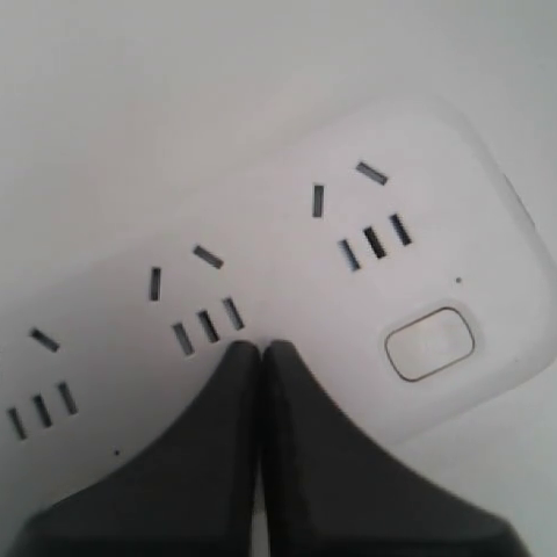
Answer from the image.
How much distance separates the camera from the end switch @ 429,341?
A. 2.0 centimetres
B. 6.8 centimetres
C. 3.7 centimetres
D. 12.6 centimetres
D

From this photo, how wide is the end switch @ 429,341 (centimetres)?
1.3 centimetres

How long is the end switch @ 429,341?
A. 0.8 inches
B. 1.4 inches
A

